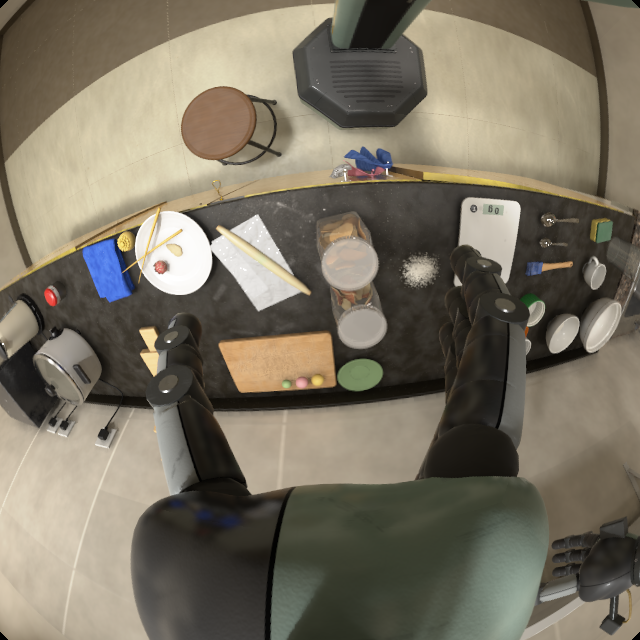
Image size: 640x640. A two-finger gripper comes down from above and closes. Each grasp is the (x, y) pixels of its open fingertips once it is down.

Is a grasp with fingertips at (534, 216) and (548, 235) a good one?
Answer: No

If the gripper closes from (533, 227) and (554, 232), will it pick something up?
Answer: No

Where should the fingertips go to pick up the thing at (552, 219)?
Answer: [[539, 232], [554, 205]]

